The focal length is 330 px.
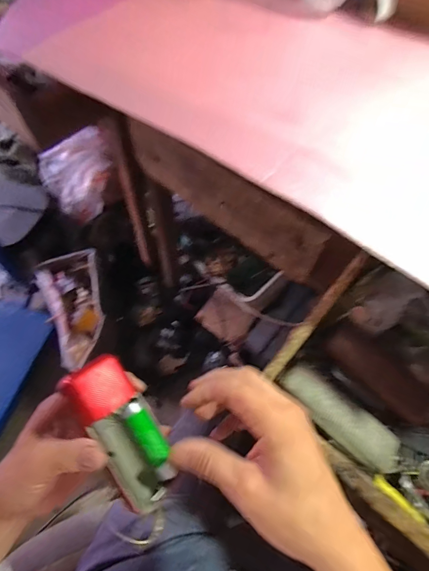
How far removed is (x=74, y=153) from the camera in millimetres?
1132

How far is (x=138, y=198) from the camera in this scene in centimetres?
88.6

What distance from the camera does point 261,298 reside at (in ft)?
2.812

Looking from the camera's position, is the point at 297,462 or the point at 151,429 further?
the point at 151,429

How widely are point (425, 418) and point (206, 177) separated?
455 millimetres

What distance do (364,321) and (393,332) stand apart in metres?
0.074

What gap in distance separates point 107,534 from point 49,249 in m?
0.906

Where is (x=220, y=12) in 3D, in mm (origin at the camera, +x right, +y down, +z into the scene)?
(9, -449, 540)

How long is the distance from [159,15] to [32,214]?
2.555ft

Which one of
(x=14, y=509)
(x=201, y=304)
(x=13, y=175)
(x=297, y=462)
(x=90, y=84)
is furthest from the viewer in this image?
(x=13, y=175)

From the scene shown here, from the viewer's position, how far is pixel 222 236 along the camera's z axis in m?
0.957

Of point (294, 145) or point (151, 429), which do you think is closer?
point (151, 429)

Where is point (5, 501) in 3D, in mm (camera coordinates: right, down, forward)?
(-162, 168, 255)

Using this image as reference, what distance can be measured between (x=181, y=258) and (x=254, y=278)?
27.7 centimetres

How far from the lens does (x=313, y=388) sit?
0.413 metres

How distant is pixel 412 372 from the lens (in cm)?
44.5

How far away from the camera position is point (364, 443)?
0.384 meters

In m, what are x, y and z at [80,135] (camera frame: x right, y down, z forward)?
(-0.455, -0.511, 1.118)

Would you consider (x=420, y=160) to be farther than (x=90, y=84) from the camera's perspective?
No

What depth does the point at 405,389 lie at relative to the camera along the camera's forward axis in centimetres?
42.9

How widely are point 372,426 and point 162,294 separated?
83.5 cm

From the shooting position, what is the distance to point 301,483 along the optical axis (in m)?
0.213

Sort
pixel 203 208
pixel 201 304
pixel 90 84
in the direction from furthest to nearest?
1. pixel 201 304
2. pixel 203 208
3. pixel 90 84
